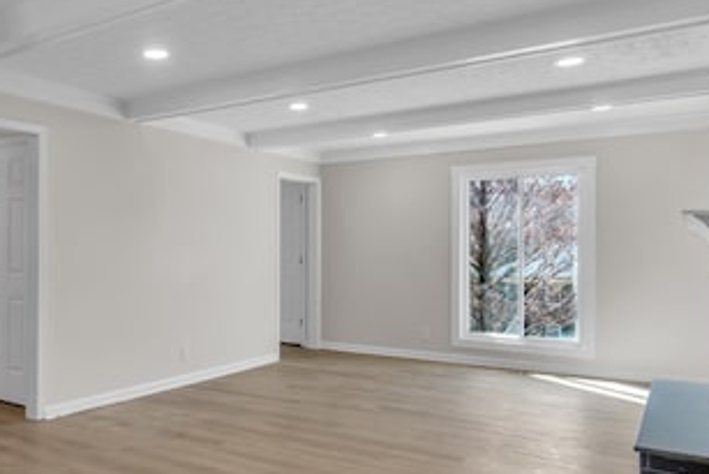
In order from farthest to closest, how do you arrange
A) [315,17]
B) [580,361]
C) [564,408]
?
[580,361], [564,408], [315,17]

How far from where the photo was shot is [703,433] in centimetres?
394

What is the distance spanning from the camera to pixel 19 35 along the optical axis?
3.05 m

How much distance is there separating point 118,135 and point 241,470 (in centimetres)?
281

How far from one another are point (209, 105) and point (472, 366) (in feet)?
13.1

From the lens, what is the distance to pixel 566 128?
682 cm

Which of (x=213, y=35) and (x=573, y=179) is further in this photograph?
(x=573, y=179)

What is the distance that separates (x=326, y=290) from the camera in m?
8.18

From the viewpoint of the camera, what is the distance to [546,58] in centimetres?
437

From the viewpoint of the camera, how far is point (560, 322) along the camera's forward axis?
23.3 ft

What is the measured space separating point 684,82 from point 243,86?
2892mm

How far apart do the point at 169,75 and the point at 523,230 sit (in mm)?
4149

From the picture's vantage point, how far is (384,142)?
7.47m

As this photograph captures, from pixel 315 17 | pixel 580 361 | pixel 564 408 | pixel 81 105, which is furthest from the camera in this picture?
pixel 580 361

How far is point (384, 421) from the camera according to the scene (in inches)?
190

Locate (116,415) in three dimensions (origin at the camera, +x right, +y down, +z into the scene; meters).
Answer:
(-1.71, 1.28, 4.59)

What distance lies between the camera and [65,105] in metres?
4.54

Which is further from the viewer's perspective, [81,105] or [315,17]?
[81,105]

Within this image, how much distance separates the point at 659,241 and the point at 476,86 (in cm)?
264

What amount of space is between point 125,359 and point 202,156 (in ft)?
6.52

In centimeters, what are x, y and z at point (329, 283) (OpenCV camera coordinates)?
(-35, 55, 815)

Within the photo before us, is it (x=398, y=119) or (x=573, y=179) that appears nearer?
(x=398, y=119)

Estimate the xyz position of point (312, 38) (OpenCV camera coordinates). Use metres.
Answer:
(-0.26, -1.11, 3.84)
